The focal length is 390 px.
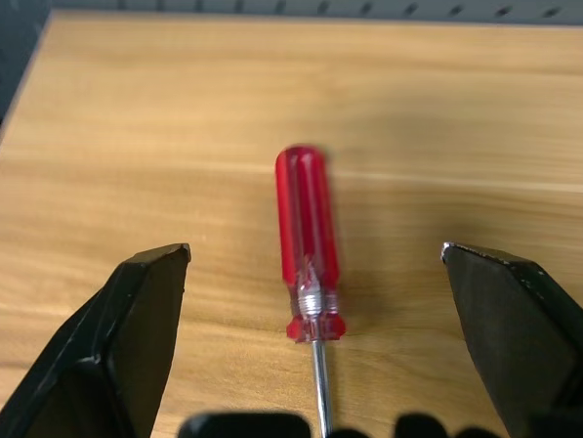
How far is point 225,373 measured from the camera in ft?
0.540

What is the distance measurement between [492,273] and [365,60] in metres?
0.188

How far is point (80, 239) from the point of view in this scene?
0.200 meters

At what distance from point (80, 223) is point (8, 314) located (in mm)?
56

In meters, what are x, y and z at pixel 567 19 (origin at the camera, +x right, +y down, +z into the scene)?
(0.163, -0.118, 0.228)

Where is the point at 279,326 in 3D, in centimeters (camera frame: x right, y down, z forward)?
(-0.5, 4.8, 17.1)

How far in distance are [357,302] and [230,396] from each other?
0.068m

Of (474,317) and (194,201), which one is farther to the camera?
(194,201)

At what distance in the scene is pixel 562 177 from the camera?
189 mm

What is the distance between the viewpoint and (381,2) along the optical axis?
0.229 metres

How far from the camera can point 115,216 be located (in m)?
0.204

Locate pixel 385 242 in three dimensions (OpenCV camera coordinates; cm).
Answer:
(4.4, 1.1, 18.4)

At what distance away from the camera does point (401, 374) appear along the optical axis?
0.520 ft

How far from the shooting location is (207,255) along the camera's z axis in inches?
7.44

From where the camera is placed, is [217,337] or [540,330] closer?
[540,330]

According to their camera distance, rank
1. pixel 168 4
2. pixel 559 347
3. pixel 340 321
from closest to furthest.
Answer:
pixel 559 347, pixel 340 321, pixel 168 4

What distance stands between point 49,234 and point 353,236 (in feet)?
0.526

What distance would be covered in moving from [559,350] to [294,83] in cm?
20.1

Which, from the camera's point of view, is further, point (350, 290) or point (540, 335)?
point (350, 290)

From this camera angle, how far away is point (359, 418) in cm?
15.4

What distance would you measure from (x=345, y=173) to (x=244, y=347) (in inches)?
3.89

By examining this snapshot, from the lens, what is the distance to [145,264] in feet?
0.250

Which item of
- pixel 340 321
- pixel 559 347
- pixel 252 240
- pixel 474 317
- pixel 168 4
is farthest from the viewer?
pixel 168 4
